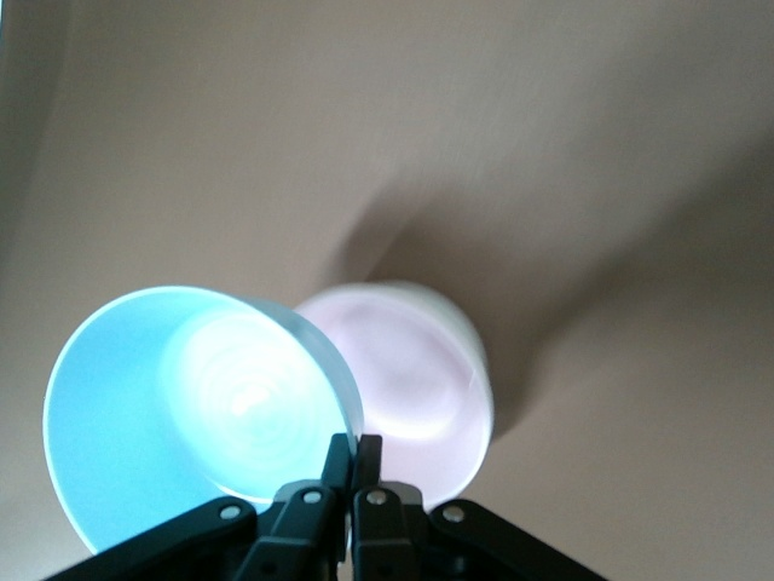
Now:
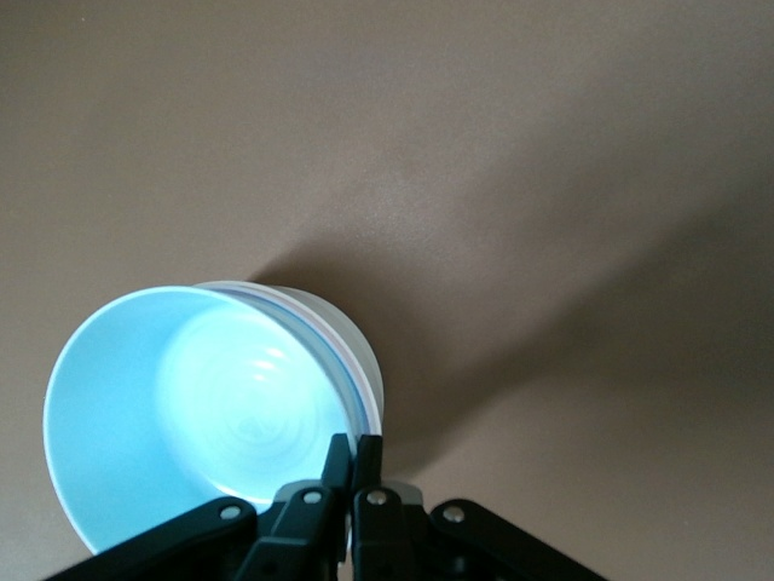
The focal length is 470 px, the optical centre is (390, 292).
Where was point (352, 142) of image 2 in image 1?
[437, 152]
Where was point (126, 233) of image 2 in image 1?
[248, 244]
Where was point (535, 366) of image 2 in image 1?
[616, 337]
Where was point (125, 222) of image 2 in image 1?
[247, 235]
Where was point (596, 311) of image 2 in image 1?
[673, 286]
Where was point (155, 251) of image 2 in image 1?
[274, 257]
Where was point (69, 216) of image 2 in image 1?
[201, 233]
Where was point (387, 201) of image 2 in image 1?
[472, 201]
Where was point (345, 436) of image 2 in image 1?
on the gripper
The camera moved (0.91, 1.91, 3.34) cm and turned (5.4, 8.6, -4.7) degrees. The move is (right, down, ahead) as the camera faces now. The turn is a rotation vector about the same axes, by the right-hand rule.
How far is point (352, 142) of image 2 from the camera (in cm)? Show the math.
Match in image 1: (437, 152)
Lens distortion: small
Corrected for the turn = (437, 152) rotated by (-5.4, -8.6, 4.7) degrees = (375, 201)
Parallax in y = 201 − 142 = 59 px
Pixels from centre = 201 − 292 = -91 px
Depth = (focal length × move down − pixels from centre × move ahead) ÷ parallax = (470 × 1.91 − (-91) × 3.34) ÷ 59 = (897.7 − (-303.94)) ÷ 59 = 1201.64 ÷ 59 = 20.4 cm
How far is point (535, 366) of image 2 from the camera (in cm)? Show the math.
Match in image 1: (616, 337)
Lens distortion: small
Corrected for the turn = (616, 337) rotated by (-5.4, -8.6, 4.7) degrees = (531, 393)
Parallax in y = 393 − 366 = 27 px
Pixels from centre = 393 − 292 = 101 px
Depth = (focal length × move down − pixels from centre × move ahead) ÷ parallax = (470 × 1.91 − 101 × 3.34) ÷ 27 = (897.7 − 337.34) ÷ 27 = 560.36 ÷ 27 = 20.8 cm
